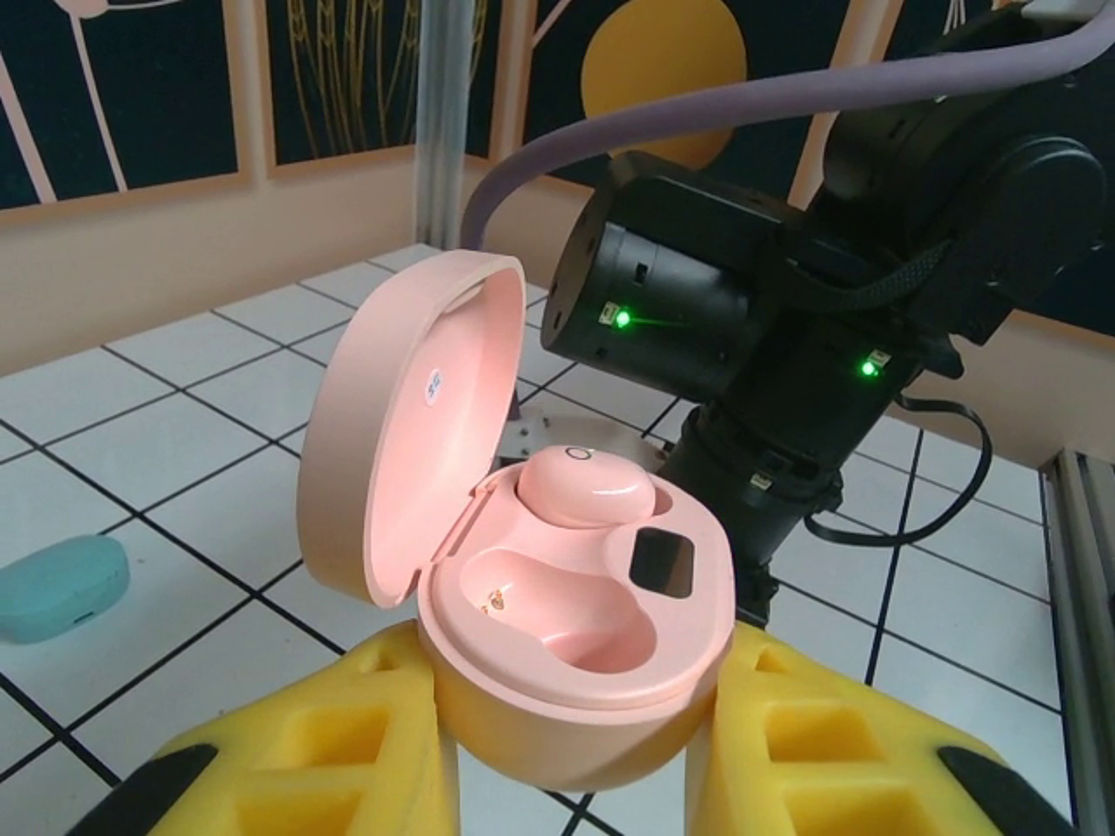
how long is the thing, the pink earbud located at (575, 486)
Roughly is fine.
2 centimetres
Let me check the distance from the pink charging case located at (575, 643) to the lid located at (408, 504). Roughly is fine.
3 centimetres
